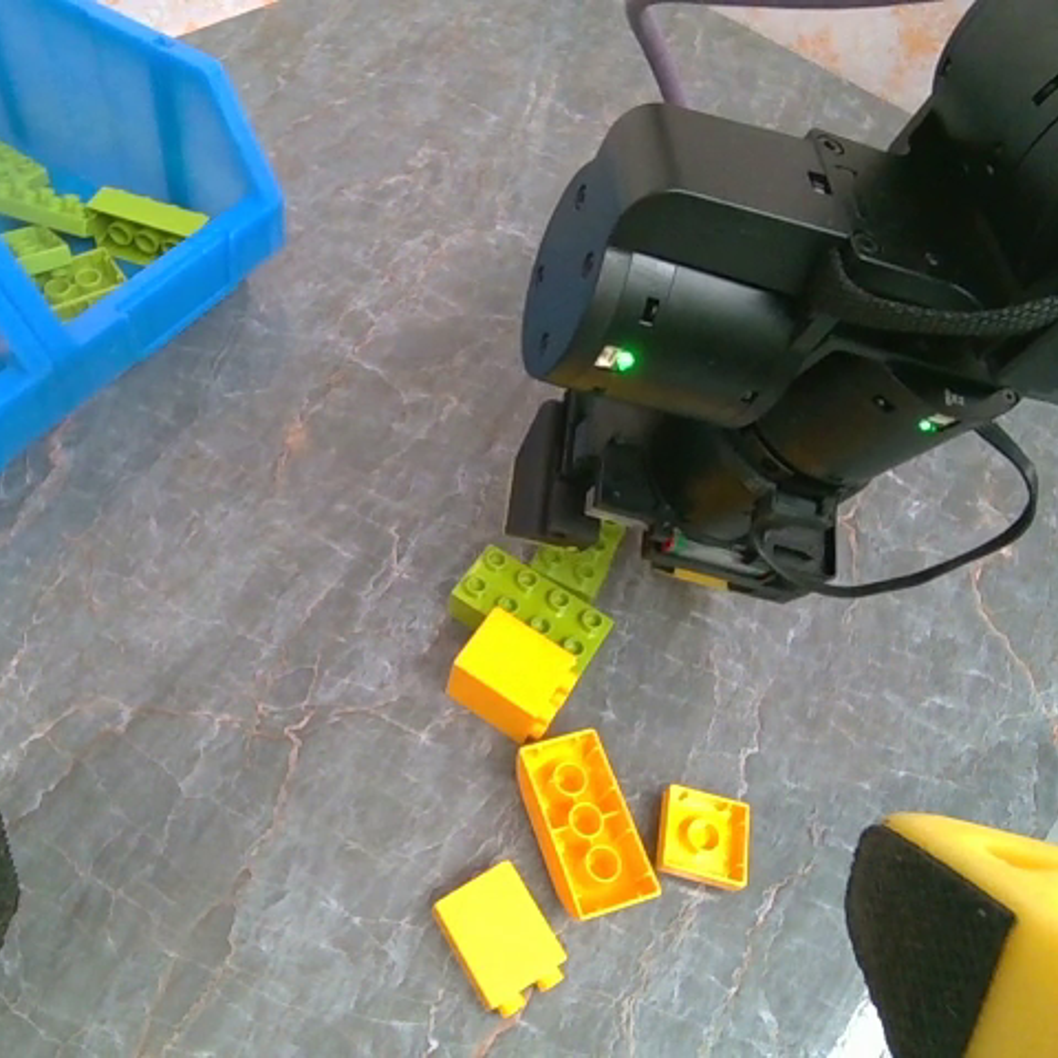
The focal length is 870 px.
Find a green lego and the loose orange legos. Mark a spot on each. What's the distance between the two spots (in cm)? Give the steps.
Green lego: at (541, 591), depth ~ 37.2 cm
Loose orange legos: at (587, 823), depth ~ 32.3 cm
Gap in the image plane ~ 8.4 cm
Depth gap = 37.2 - 32.3 = 4.9 cm
Distance = sqrt(gap in the image plane**2 + depth gap**2) = sqrt(8.4**2 + 4.9**2) = 9.7 cm
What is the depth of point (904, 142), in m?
0.23
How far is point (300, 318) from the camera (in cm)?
47.7
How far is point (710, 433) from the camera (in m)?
0.28
